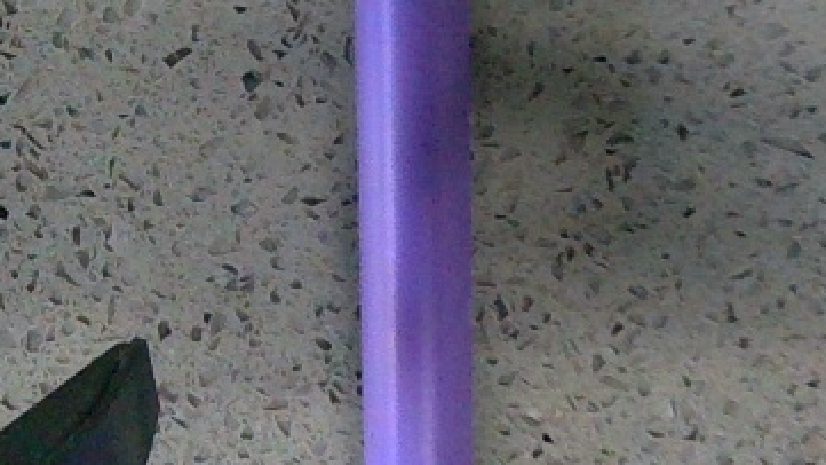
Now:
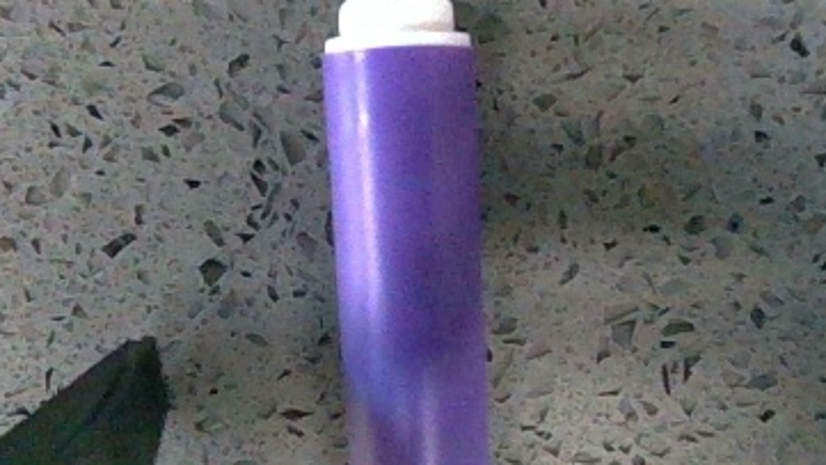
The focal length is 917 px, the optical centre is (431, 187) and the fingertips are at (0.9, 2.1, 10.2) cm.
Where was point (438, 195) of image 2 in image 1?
[440, 12]
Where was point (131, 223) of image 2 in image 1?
[188, 39]
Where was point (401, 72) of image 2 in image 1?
out of view
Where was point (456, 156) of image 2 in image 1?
out of view
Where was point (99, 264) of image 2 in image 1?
[159, 72]
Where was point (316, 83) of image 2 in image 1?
out of view
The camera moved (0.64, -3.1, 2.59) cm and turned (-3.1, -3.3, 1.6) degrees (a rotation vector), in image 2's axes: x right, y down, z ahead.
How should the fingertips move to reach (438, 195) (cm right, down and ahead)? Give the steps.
In image 1: (440, 12)
Lens distortion: small
Without the rotation = (440, 12) rotated by (3.1, 3.3, -1.6) degrees = (488, -41)
Shift in y = -41 - 195 = -236 px
Pixels from centre = -41 - 187 = -228 px
Depth = (focal length * move down - pixels from centre * move ahead) / shift = (917 * (-3.1) - (-228) * 2.59) / (-236) = (-2842.7 - (-590.52)) / (-236) = -2252.18 / (-236) = 9.5 cm
Right of the camera = (x - centre x) * depth / focal length = (438 - 431) * 9.5 / 917 = 0.1 cm
Down from the camera = (y - centre y) * depth / focal length = (195 - 187) * 9.5 / 917 = 0.1 cm
Offset = (right, down, depth) - fingertips = (0.1, 0.1, 9.5) - (0.9, 2.1, 10.2) = (-0.8, -2.0, -0.7) cm
Between the fingers? no
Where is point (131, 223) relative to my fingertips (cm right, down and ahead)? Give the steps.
In image 1: (188, 39)
Lens distortion: small
Without the rotation = (188, 39) rotated by (3.1, 3.3, -1.6) degrees = (237, -4)
Shift in y = -4 - 223 = -227 px
Pixels from centre = -4 - 187 = -191 px
Depth = (focal length * move down - pixels from centre * move ahead) / shift = (917 * (-3.1) - (-191) * 2.59) / (-227) = (-2842.7 - (-494.69)) / (-227) = -2348.01 / (-227) = 10.3 cm
Right of the camera = (x - centre x) * depth / focal length = (131 - 431) * 10.3 / 917 = -3.4 cm
Down from the camera = (y - centre y) * depth / focal length = (223 - 187) * 10.3 / 917 = 0.4 cm
Offset = (right, down, depth) - fingertips = (-3.4, 0.4, 10.3) - (0.9, 2.1, 10.2) = (-4.3, -1.7, 0.1) cm
Between the fingers? maybe
